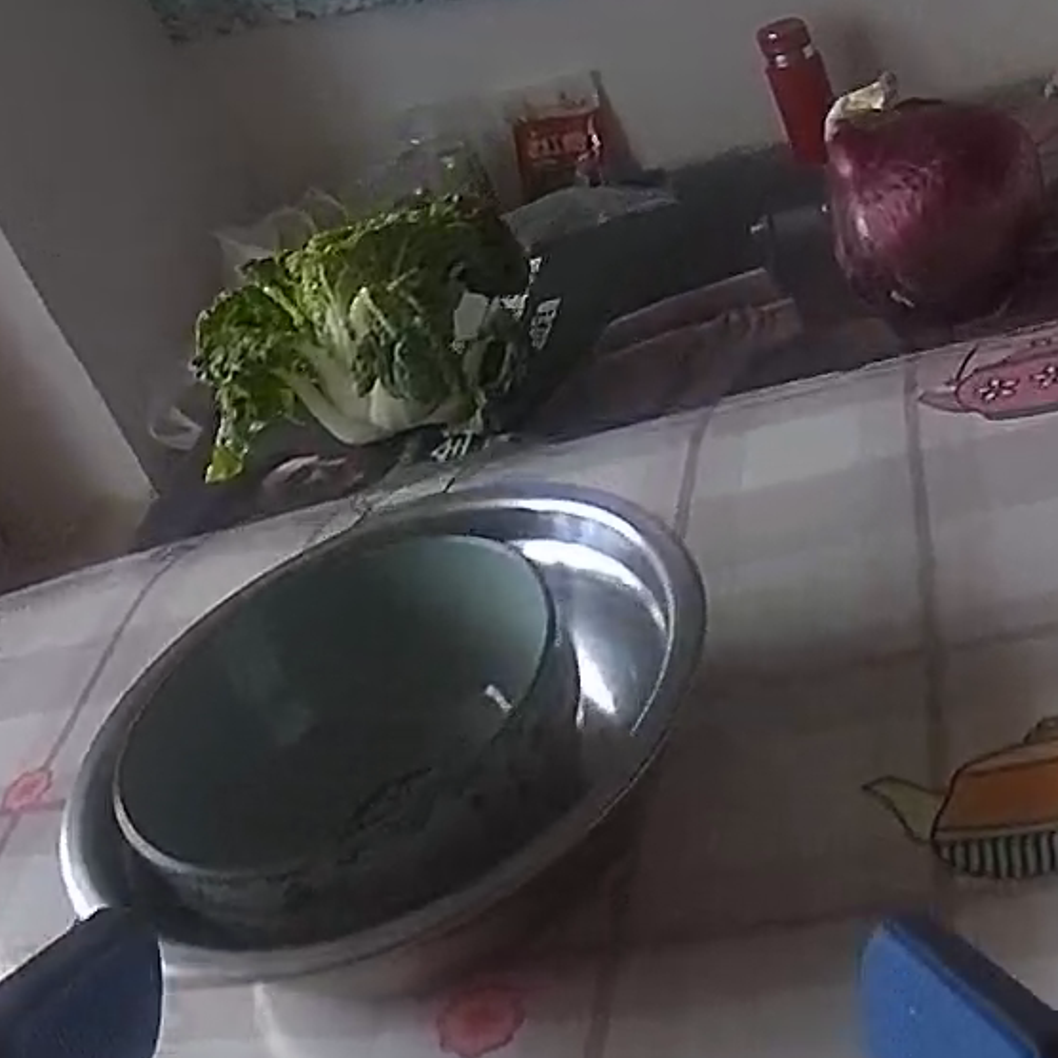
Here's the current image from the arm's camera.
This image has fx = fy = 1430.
Input: If you had to point to where the teal bowl at (364, 725) is, would you point left or right of centre? Return JSON.
Output: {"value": "left"}
Input: Ignoring the half of the frame that the part of the teal bowl at (364, 725) is missing from, which half remains to look at, left or right? Return JSON.
Output: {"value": "left"}
